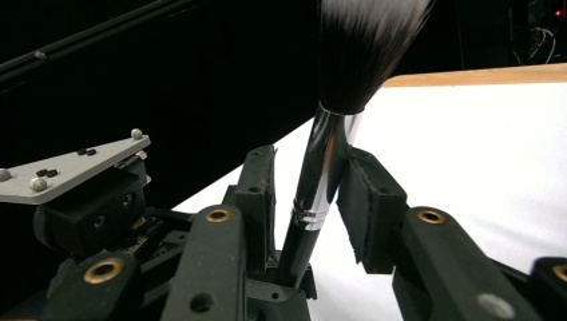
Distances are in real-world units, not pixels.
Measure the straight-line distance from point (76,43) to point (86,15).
8.5 cm
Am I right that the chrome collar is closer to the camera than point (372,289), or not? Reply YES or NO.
YES
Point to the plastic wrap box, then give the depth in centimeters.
Not in frame
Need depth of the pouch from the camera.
Not in frame
